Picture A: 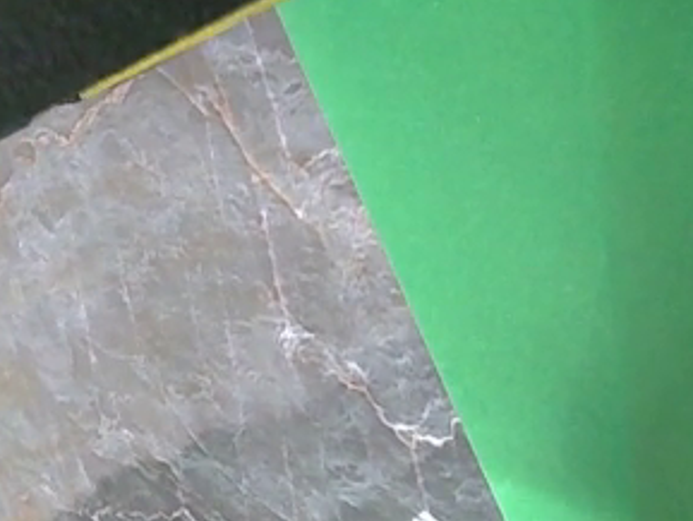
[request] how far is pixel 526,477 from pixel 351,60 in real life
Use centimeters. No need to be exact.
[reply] Around 5 cm.
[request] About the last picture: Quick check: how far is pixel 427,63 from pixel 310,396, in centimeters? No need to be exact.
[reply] Around 6 cm.
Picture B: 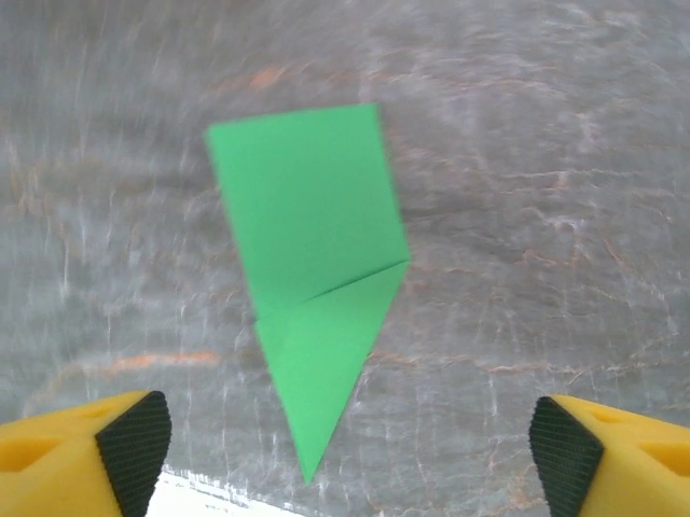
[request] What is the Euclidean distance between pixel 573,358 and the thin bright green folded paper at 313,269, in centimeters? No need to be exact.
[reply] Around 16 cm.
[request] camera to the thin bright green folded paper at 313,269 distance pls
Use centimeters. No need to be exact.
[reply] Around 24 cm.
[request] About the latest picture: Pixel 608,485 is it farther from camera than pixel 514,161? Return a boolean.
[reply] False
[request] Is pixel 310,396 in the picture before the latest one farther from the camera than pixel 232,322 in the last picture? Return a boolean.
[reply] False
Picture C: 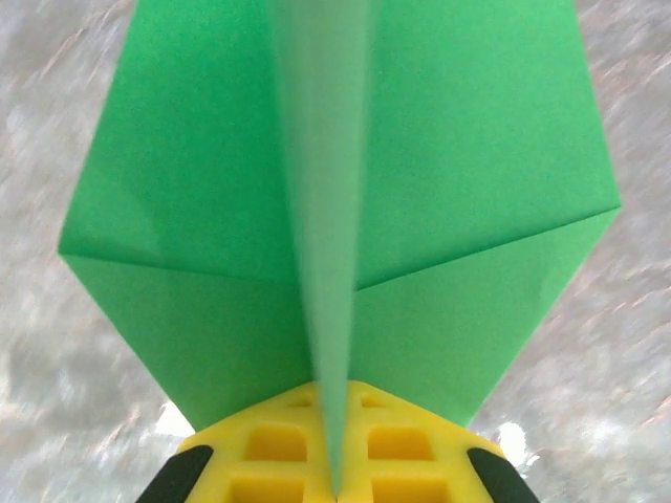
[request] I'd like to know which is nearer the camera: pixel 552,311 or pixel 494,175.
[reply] Pixel 494,175.
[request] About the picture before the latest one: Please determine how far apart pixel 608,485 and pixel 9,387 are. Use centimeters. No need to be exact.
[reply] Around 27 cm.
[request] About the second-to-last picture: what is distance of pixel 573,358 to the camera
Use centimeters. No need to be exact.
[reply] Around 25 cm.
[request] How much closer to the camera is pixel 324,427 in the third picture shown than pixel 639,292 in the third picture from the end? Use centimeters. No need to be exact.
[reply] 2 cm.
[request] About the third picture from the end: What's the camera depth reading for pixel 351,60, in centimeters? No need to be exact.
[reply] Around 12 cm.
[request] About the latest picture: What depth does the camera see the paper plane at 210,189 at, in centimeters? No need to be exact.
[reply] Around 11 cm.
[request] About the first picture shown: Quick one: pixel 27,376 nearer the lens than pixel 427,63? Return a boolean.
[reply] False
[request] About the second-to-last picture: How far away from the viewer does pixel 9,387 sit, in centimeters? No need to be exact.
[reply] Around 22 cm.
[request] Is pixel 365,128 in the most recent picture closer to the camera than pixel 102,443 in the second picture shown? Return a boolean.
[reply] False
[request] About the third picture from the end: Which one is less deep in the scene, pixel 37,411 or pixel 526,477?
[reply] Pixel 526,477.
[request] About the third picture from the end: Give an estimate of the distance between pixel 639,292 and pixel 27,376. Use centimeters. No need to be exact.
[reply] Around 18 cm.
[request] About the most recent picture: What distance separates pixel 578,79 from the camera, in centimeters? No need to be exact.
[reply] Around 12 cm.
